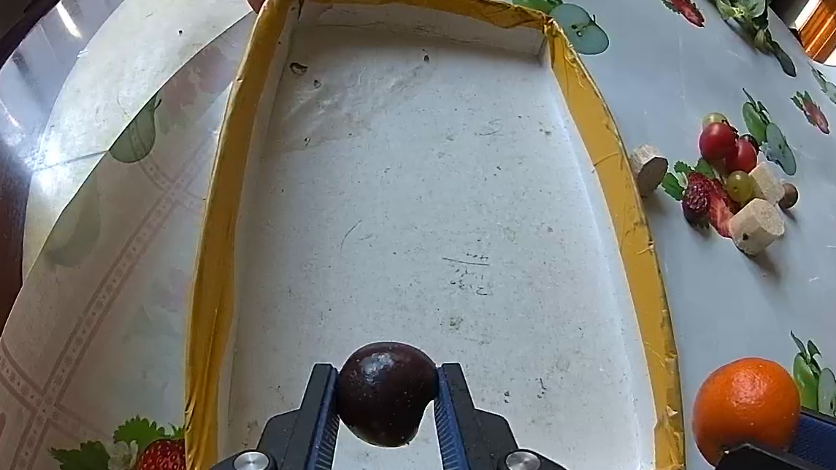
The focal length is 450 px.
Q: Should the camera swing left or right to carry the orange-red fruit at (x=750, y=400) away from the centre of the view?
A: left
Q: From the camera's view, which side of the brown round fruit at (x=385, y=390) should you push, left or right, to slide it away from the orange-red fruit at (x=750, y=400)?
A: right
